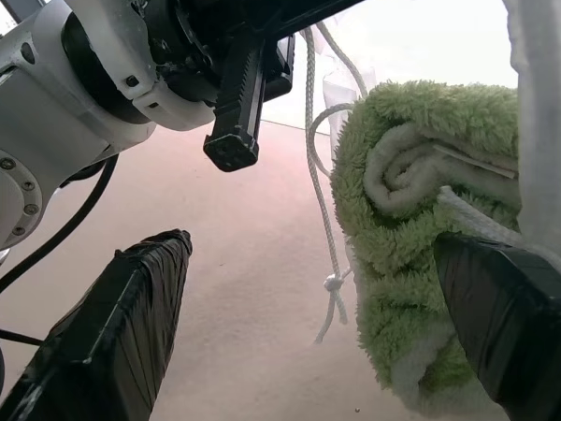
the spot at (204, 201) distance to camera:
41 centimetres
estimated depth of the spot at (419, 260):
11 centimetres
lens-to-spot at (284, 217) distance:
35 centimetres
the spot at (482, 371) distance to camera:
8 centimetres
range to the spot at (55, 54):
12 centimetres
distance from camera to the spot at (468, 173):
10 centimetres
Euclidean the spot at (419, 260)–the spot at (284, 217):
24 centimetres
